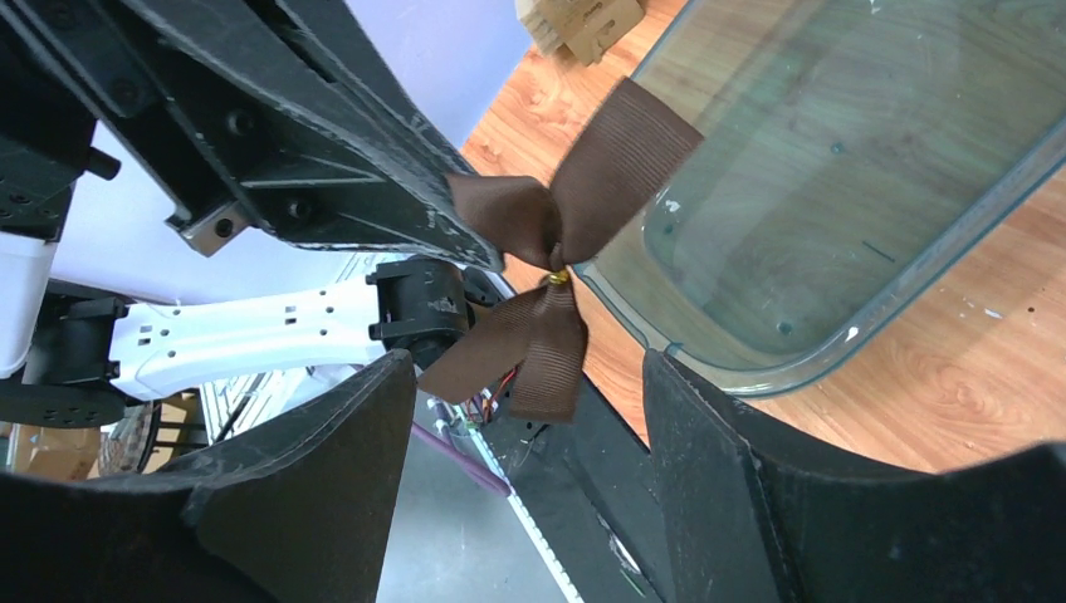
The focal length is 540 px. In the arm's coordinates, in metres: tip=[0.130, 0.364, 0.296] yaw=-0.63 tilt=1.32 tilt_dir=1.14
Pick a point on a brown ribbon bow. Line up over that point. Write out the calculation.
Brown ribbon bow: at (567, 214)
Where the gripper would land: (519, 367)
Offset right in the picture ≈ 0.039 m
Offset up in the picture ≈ 0.023 m
Picture right, in the arm's axes = (cos(yaw), sin(yaw)) = (cos(-0.63), sin(-0.63)) = (0.808, -0.589)
Picture up, in the arm's axes = (-sin(yaw), cos(yaw)) = (0.589, 0.808)
Move = offset right × picture right + offset up × picture up = 0.039 × (0.808, -0.589) + 0.023 × (0.589, 0.808) = (0.045, -0.004) m
New position = tip + move = (0.130, 0.364) + (0.045, -0.004) = (0.175, 0.360) m
Length of the move = √(0.045² + (-0.004)²) = 0.045 m
Lined up already (within 0.02 m)? 0.045 ≥ 0.02, so no
